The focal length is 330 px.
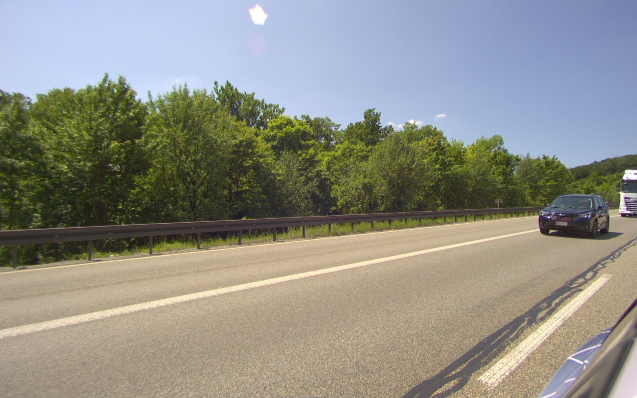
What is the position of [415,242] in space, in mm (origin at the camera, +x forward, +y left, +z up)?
(10553, -3237, -1466)

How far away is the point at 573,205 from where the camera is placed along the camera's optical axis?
1356 centimetres

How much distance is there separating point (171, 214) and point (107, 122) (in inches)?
171

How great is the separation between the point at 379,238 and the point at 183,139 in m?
8.81

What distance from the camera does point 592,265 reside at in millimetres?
7308

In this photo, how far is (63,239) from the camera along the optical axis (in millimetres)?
7307

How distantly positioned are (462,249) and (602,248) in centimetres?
456

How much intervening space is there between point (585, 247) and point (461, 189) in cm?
2799

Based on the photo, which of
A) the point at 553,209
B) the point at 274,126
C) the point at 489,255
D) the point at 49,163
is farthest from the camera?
the point at 274,126

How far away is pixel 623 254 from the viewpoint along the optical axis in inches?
350

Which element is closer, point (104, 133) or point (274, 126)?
point (104, 133)

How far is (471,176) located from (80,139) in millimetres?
35163

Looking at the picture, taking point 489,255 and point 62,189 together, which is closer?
point 489,255

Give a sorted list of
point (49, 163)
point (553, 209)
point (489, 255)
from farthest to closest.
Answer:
point (553, 209) → point (49, 163) → point (489, 255)

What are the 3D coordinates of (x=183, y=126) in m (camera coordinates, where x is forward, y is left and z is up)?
(14.69, 5.81, 2.94)

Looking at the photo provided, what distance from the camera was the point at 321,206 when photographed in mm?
27291

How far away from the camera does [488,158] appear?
43.4 meters

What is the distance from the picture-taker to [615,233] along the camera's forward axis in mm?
14123

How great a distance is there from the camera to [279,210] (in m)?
20.6

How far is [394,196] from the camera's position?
24.1 metres

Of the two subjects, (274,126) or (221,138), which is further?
(274,126)

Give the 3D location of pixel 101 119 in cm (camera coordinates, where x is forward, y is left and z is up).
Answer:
(1170, 755, 260)

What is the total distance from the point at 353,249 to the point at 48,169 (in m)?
13.6
